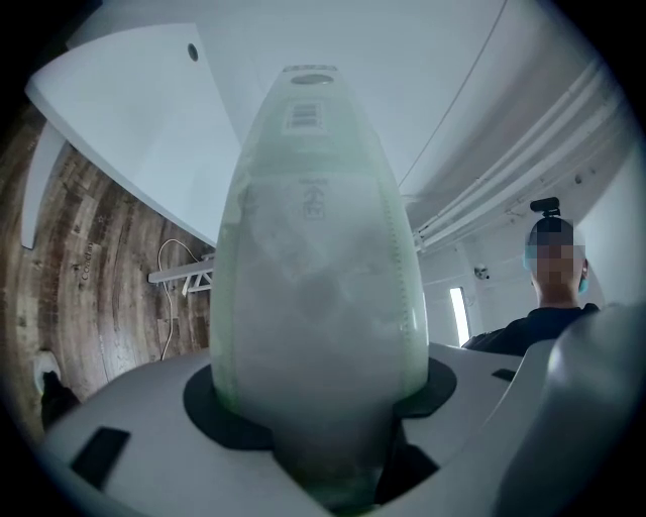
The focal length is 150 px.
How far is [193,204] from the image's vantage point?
0.26m

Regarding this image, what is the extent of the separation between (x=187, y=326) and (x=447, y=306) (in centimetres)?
358.0

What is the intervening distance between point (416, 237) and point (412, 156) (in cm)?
146.3

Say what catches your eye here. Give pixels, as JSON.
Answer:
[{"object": "panel", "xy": [317, 273]}, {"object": "table", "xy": [132, 111]}]

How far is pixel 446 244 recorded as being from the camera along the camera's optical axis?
217.2 centimetres

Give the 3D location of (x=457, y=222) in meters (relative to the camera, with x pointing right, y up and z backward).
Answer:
(1.573, 0.416, -1.416)

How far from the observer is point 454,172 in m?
1.22

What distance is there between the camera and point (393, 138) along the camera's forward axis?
2.883ft

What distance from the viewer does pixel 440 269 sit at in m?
2.47

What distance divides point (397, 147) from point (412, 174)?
1.375ft

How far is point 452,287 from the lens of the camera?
7.354ft

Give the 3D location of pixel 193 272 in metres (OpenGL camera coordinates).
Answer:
(-0.615, -0.066, -0.593)

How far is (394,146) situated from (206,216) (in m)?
1.29

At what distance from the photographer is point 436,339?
220.5 centimetres

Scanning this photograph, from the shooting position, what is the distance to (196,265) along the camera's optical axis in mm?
598
